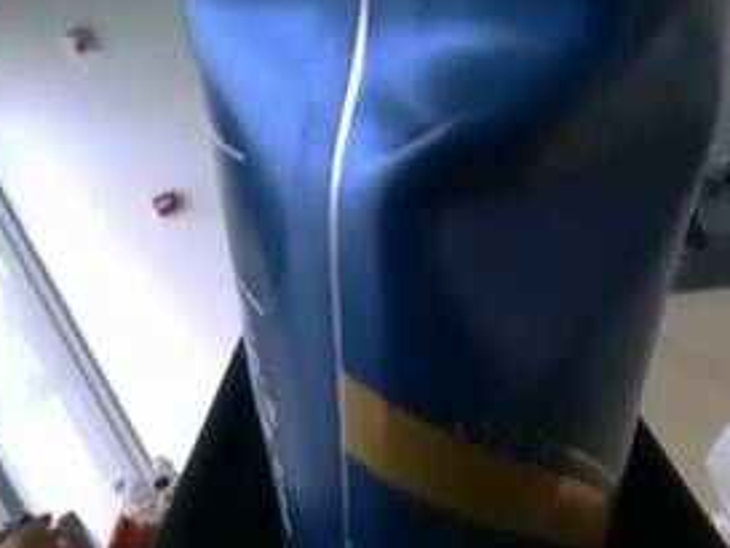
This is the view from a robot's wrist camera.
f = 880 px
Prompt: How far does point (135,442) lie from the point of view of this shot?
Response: 3.56 metres

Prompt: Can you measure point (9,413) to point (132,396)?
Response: 0.48 metres

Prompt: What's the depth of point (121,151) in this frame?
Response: 3.43 metres

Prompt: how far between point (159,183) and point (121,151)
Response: 0.19 metres

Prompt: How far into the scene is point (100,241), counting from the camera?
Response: 3.47 metres

